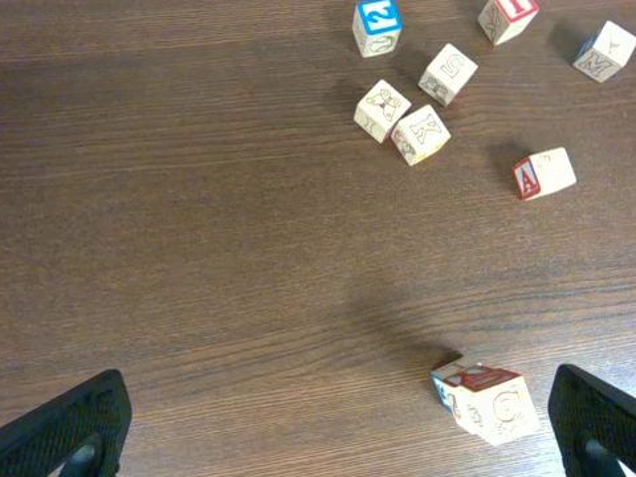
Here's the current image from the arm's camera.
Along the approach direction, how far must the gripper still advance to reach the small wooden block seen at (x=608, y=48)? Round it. ~0.32 m
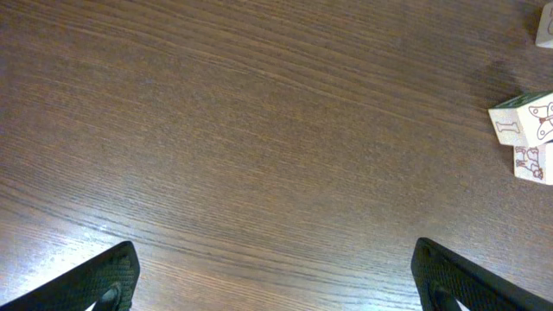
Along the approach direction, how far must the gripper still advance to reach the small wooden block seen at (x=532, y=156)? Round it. ~0.11 m
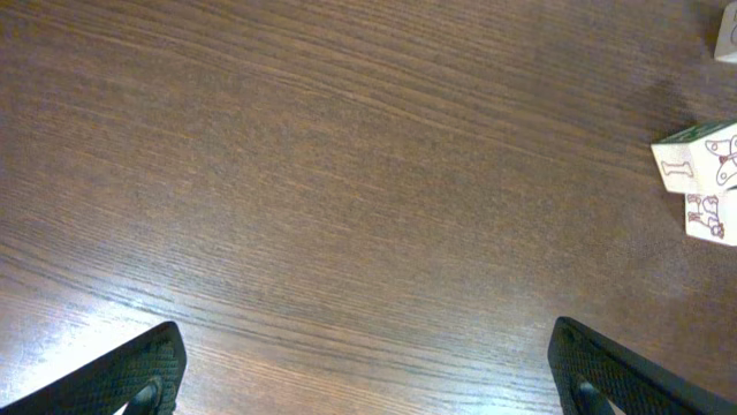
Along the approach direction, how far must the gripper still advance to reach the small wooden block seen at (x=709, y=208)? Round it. ~0.11 m
